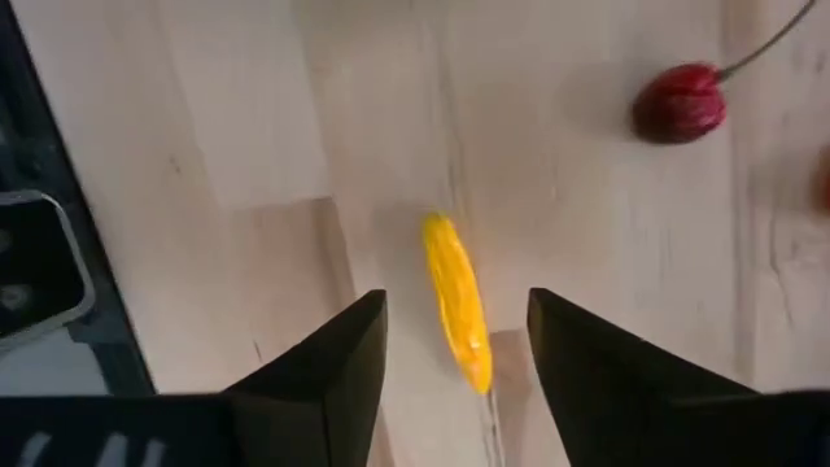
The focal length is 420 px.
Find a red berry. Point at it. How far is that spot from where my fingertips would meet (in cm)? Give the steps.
Where the fingertips would meet: pixel (464, 305), depth ≈ 10.9 cm
Red berry: pixel (678, 104), depth ≈ 11.1 cm
Forward = object depth − fingertip depth = 11.1 − 10.9 = 0.2 cm
Right of the fingertips ≈ 5.8 cm
Down from the fingertips ≈ -5.3 cm
Straight-line distance = √(forward² + right² + down²) = √(0.2² + 5.8² + (-5.3)²) = 7.9 cm
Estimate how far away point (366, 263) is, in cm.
14.8
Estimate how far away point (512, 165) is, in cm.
13.4
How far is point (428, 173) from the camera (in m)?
0.137
